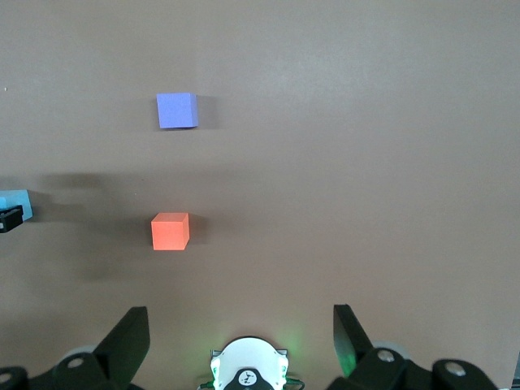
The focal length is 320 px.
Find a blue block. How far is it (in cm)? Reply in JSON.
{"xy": [177, 107], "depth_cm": 56.3}
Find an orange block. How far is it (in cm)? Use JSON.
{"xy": [171, 227], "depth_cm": 62.1}
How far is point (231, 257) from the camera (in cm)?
70.1
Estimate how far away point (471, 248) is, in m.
0.701
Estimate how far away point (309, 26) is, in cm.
58.1
